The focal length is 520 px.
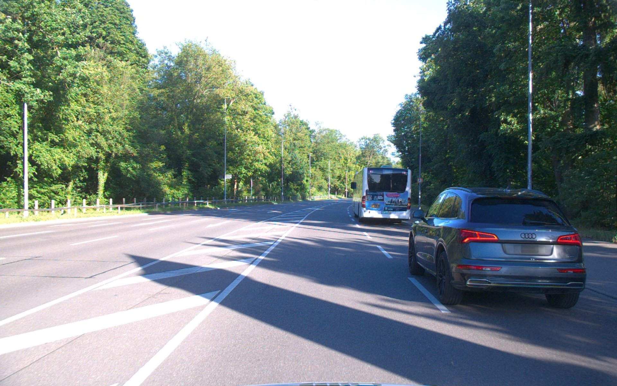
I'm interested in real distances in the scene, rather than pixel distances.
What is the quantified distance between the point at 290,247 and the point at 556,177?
17915 millimetres

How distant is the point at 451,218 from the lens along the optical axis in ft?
26.2

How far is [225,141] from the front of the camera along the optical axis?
61390mm

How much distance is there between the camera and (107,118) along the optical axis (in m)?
36.9

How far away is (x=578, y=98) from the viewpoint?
2181 centimetres

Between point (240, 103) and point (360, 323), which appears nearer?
point (360, 323)

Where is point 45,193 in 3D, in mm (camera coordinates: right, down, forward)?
(-17170, 224, 33175)

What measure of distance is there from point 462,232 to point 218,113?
54527 mm

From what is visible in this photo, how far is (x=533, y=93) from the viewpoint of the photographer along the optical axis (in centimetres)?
2594

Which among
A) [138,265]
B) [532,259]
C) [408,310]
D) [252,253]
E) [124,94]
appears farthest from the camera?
[124,94]

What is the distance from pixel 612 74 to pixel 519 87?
7690 millimetres

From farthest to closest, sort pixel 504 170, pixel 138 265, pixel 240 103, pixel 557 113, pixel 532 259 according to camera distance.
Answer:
pixel 240 103, pixel 504 170, pixel 557 113, pixel 138 265, pixel 532 259

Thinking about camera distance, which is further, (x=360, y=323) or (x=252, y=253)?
(x=252, y=253)

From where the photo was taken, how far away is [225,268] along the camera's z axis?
34.7 ft

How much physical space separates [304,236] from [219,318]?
1249 cm

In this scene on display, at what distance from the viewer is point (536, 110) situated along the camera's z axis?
1100 inches

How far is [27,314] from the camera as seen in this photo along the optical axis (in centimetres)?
641

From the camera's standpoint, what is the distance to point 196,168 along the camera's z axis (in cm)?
5877

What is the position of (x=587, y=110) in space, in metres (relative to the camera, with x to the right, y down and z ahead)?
(11.26, -3.12, 21.32)

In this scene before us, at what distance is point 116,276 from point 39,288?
1428 millimetres

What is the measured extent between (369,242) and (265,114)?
55292mm

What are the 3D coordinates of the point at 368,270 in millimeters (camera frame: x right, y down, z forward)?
(1146, 1610, 10853)

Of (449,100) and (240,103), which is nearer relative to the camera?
(449,100)
